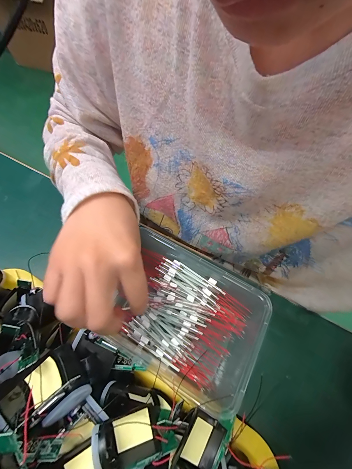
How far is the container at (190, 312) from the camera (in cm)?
22.6
